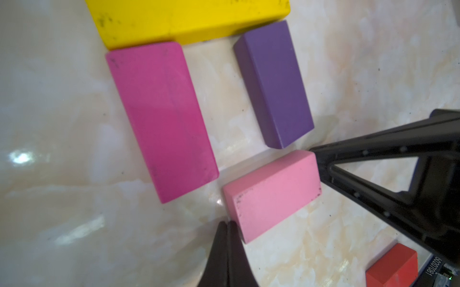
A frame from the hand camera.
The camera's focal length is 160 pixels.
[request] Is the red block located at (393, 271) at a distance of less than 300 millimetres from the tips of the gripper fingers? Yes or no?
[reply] Yes
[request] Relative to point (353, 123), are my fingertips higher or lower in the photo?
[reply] Lower
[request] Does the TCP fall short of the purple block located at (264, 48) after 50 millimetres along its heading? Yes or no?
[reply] No
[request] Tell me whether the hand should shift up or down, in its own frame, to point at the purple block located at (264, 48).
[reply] Up
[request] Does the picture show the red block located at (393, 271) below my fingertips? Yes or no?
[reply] Yes
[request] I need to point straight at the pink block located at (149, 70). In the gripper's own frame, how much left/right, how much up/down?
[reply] 31 millimetres to the left; 82 millimetres up
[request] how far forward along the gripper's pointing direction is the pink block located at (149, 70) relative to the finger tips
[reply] 6 millimetres
